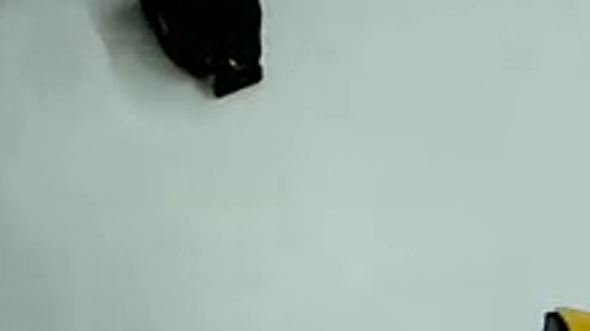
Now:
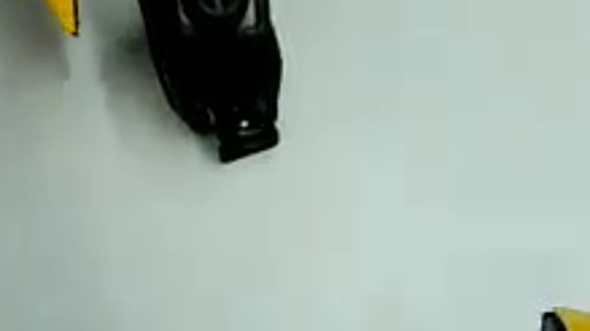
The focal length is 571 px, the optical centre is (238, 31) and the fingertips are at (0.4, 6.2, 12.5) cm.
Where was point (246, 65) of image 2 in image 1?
[231, 16]
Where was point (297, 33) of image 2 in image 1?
out of view
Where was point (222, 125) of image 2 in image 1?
[215, 63]
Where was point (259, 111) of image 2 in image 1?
[245, 54]
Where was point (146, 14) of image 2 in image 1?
out of view
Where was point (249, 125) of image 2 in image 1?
[237, 63]
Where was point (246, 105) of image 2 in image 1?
[233, 49]
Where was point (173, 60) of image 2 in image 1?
[170, 12]
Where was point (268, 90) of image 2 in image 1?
[251, 36]
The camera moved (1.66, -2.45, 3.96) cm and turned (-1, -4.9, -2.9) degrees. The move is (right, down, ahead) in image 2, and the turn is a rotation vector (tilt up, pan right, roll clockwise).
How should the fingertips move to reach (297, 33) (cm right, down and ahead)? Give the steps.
In image 1: out of view, so can't triangulate
Depth by eye ≈ 27.6 cm
Right of the camera = (x − centre x) × depth / focal length = (297 − 238) × 27.6 / 571 = 2.9 cm
Down from the camera = (y − centre y) × depth / focal length = (33 − 31) × 27.6 / 571 = 0.1 cm
From the fingertips = (right, down, depth) − fingertips = (2.9, 0.1, 27.6) − (0.4, 6.2, 12.5) = (2.5, -6.1, 15.1) cm
Between the fingers? no
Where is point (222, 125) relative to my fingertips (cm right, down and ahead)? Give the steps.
In image 1: (215, 63)
Lens distortion: small
Without the rotation = (215, 63) rotated by (1, 4.9, 2.9) degrees = (263, 53)
Disparity in y = 53 − 125 = -72 px
Pixels from centre = 53 − 31 = 22 px
Depth = (focal length × move down − pixels from centre × move ahead) / disparity = (571 × (-2.45) − 22 × 3.96) / (-72) = (-1398.95 − 87.12) / (-72) = -1486.07 / (-72) = 20.6 cm
Right of the camera = (x − centre x) × depth / focal length = (222 − 238) × 20.6 / 571 = -0.6 cm
Down from the camera = (y − centre y) × depth / focal length = (125 − 31) × 20.6 / 571 = 3.4 cm
From the fingertips = (right, down, depth) − fingertips = (-0.6, 3.4, 20.6) − (0.4, 6.2, 12.5) = (-1.0, -2.8, 8.1) cm
Between the fingers? no
